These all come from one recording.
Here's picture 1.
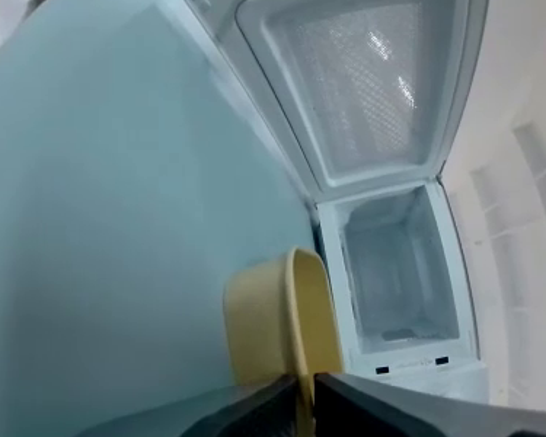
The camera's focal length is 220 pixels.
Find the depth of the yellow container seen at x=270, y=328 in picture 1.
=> 11.0 cm.
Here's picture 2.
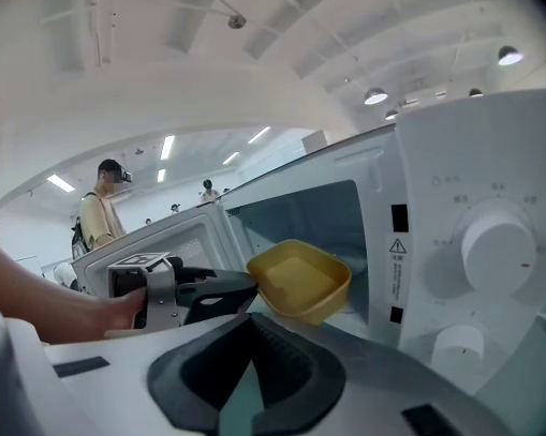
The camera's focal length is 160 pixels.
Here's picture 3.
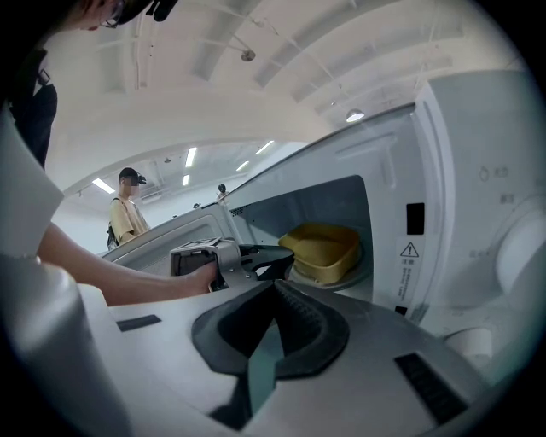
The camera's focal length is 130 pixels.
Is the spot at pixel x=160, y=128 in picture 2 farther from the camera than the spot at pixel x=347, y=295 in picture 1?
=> Yes.
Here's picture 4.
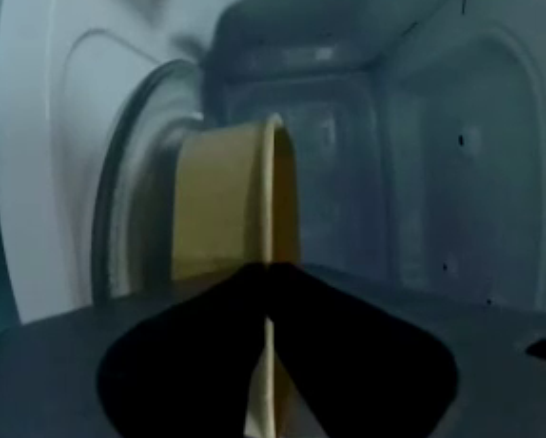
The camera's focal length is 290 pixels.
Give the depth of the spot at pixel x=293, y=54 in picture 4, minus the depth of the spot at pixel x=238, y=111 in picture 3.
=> -184.7 cm.
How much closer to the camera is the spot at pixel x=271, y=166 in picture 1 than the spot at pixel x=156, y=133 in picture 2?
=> 131.7 cm.
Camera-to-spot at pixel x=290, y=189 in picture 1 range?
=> 33.5 cm.
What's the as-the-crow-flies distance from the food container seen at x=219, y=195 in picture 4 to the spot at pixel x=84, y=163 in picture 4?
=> 5.6 cm.
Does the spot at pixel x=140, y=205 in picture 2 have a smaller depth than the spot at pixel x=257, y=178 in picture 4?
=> No.
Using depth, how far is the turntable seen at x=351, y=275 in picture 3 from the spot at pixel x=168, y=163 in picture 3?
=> 444.5 cm.
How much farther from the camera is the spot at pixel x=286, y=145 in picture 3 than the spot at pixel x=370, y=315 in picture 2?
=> 485.4 cm.
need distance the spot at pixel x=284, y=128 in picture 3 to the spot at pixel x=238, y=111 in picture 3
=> 129.2 cm.
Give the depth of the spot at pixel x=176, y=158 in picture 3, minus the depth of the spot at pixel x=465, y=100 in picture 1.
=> 267.5 cm.
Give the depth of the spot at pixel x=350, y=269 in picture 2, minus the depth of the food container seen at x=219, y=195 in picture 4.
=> 16.5 cm.
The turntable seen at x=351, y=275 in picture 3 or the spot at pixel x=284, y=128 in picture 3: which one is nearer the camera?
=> The turntable seen at x=351, y=275 in picture 3.
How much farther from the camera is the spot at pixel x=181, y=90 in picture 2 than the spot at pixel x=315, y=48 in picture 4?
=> 152.1 cm.
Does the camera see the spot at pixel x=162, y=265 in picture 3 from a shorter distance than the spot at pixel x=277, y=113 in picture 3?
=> Yes.
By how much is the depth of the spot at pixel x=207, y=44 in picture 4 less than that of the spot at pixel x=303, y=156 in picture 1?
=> 12.0 cm.
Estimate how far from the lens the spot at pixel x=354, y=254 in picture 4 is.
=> 34.1 cm.
